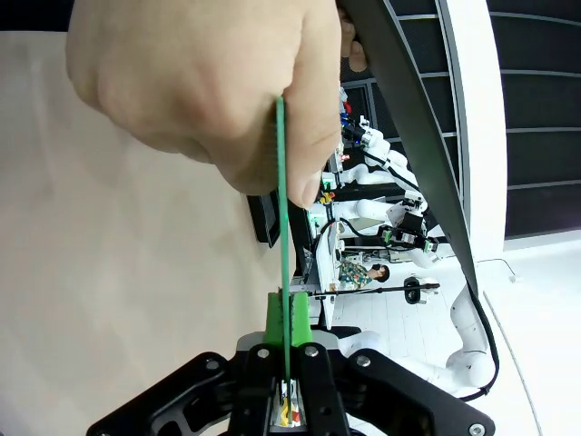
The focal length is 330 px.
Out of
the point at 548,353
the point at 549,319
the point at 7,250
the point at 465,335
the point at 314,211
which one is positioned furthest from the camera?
the point at 549,319

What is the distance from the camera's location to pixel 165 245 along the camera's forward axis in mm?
373

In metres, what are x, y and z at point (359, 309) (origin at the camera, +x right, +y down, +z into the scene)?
(0.943, 1.158, 4.251)

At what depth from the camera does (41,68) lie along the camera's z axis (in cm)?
19.8

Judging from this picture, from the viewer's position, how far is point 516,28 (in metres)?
3.300

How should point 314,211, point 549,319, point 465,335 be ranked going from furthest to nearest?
point 549,319, point 314,211, point 465,335

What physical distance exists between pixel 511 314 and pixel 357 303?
6.846ft

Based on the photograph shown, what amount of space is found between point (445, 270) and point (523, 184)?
6.047ft

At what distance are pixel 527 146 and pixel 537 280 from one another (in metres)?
1.964

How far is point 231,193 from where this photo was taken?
1.920 ft

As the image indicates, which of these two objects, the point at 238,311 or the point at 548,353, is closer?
the point at 238,311

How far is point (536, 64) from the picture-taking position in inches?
134.74

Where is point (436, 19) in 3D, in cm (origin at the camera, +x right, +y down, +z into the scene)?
(201.4, -279.7, 359.7)

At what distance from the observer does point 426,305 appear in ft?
12.842

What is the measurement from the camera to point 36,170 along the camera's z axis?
0.202 m

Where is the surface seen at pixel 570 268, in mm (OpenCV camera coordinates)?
(4097, 662, 3502)

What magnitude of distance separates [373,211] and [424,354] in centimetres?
217.5

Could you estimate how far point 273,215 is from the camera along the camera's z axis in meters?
0.768

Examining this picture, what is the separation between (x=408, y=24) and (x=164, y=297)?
4.702 metres

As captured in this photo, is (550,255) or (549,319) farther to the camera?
(550,255)

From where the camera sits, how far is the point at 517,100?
370.6cm

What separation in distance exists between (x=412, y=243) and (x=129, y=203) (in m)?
0.664

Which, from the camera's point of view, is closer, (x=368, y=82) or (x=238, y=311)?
(x=238, y=311)
